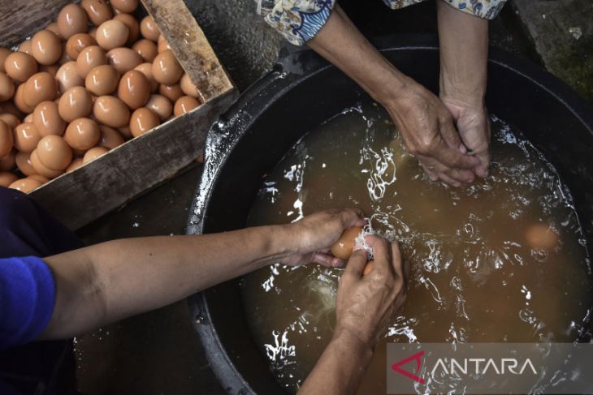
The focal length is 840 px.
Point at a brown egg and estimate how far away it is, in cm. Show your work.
Pixel: (134, 89)
Edge pixels: (132, 70), (135, 109)
Span in pixels = √((135 - 132)² + (109 - 70)²) = 39 px
Real span ≈ 5.3 cm
Distance = focal length × real span / span in pixels = 840 × 5.3 / 39 = 114.2 cm
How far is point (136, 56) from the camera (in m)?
1.189
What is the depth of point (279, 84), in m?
0.966
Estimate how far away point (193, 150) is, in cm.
116.9
